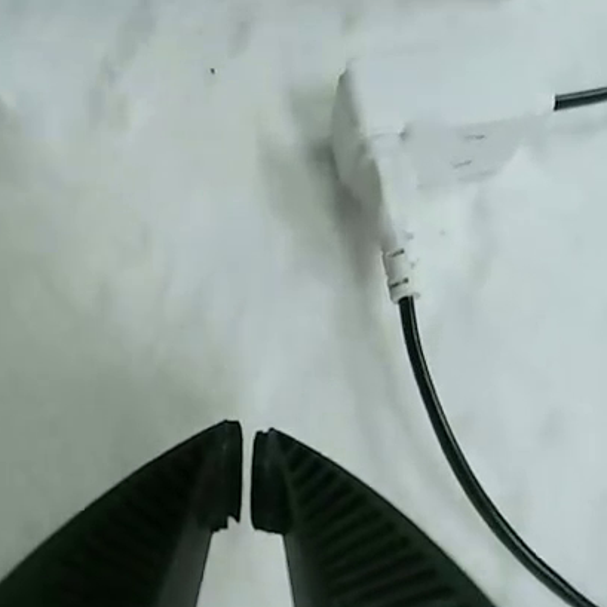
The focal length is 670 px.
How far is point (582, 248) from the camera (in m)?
0.183
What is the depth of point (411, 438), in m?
0.173
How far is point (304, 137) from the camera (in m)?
0.193
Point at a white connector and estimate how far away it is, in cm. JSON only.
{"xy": [425, 120], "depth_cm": 17.3}
